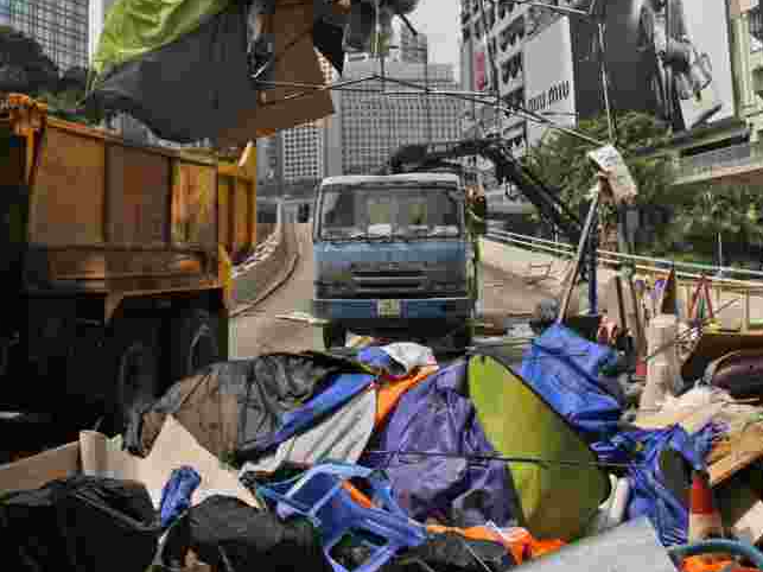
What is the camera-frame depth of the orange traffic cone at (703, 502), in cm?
388.3
